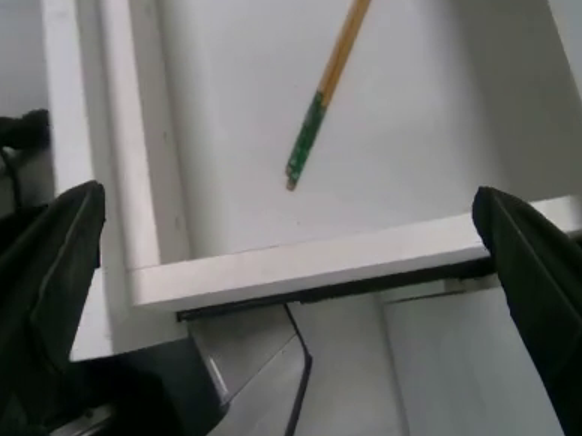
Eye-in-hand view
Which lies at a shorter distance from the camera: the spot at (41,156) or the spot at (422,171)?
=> That would be the spot at (422,171).
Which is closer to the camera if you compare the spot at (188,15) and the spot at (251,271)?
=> The spot at (251,271) is the nearer one.
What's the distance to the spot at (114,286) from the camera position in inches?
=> That's 8.8 inches.
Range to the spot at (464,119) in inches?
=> The camera is 15.5 inches from the spot at (464,119).
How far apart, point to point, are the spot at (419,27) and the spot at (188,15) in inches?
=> Best guess: 7.7 inches.
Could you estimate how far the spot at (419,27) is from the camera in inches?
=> 16.2 inches or so.
